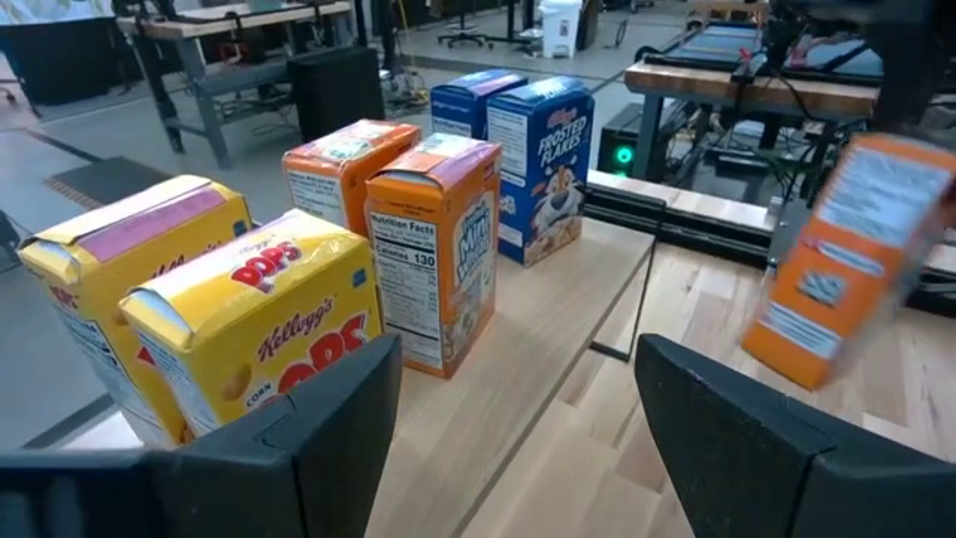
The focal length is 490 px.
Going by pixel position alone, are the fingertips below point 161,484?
No.
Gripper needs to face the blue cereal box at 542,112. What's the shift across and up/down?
Translate 1.2 in right and 1.8 in up.
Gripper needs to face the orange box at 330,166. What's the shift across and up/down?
Translate 3.4 in left and 0.9 in up.
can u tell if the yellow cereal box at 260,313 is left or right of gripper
Pretty sure it's left.
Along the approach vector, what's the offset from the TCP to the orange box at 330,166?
Something like 5.8 in.
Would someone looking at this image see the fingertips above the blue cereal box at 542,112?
No.
